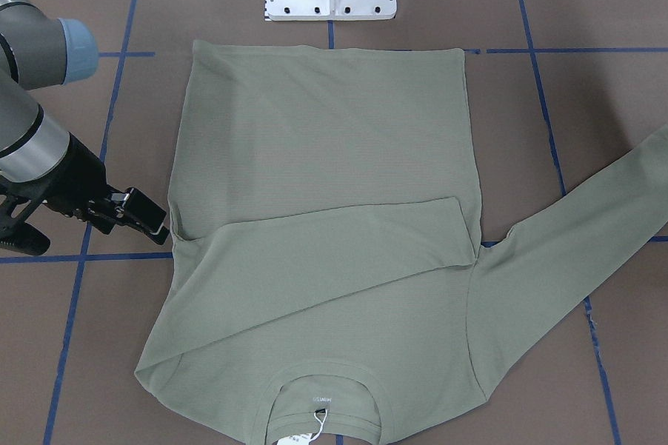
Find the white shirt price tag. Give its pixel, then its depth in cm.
(298, 438), 71.6 cm
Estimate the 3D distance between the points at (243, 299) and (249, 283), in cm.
2.6
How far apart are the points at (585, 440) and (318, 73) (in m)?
0.743
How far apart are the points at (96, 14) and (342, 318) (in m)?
0.771
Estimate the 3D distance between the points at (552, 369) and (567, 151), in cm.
38.5
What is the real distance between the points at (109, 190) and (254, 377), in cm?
34.6
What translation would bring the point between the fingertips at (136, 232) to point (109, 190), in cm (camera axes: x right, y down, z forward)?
1.2, -5.7, -9.3
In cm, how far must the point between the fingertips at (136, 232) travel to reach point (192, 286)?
14.6
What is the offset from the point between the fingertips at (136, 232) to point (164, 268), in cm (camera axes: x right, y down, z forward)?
-1.9, 7.0, 13.8
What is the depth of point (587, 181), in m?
0.902
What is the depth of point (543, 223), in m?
0.867
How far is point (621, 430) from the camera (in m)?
0.740
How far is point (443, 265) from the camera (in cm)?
82.3
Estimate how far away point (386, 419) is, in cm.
72.7
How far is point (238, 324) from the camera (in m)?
0.774
